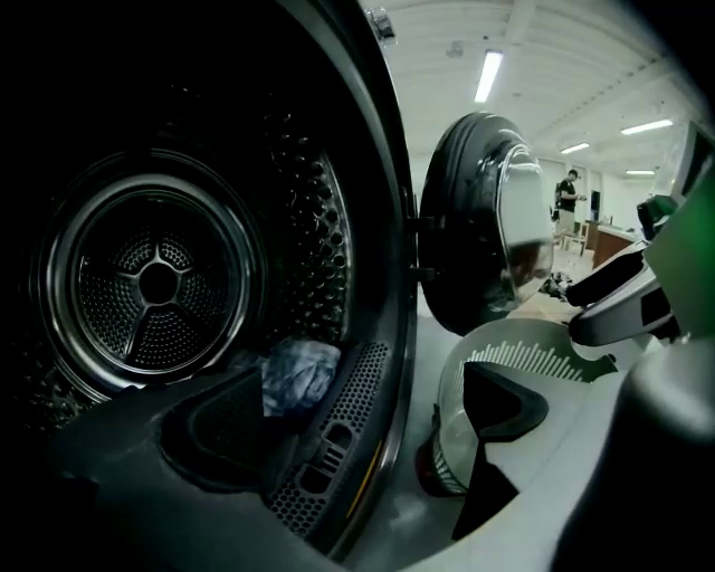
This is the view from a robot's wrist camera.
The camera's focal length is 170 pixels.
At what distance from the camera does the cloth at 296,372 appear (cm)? 21.9
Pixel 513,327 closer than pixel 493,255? No
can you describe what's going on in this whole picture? it's a wide, fisheye-style view looking into a dark metal drum with its round door swung open, and a bit of bluish fabric sits inside. to the right there's a pale basket and parts of a robot or gripper. farther back is a bright white room with ceiling lights and a person standing.
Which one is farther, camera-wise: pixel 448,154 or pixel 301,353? pixel 301,353
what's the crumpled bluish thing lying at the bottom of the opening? it's a piece of fabric, maybe some clothing.
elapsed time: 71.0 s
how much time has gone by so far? 71.0 seconds
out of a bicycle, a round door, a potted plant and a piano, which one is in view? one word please door
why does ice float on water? ice is less dense than liquid water because water expands when it freezes.
